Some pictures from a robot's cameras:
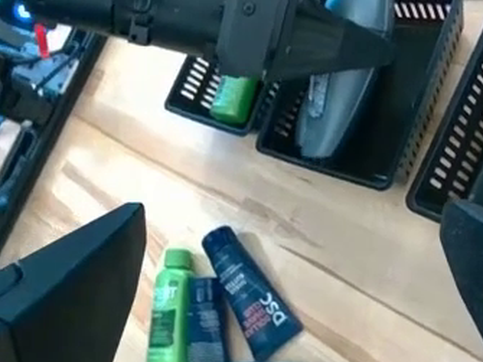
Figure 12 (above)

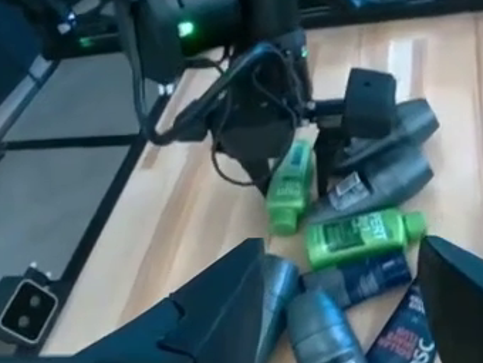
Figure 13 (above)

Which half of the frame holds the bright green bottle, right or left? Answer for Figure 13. Right.
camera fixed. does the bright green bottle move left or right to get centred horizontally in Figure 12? Right.
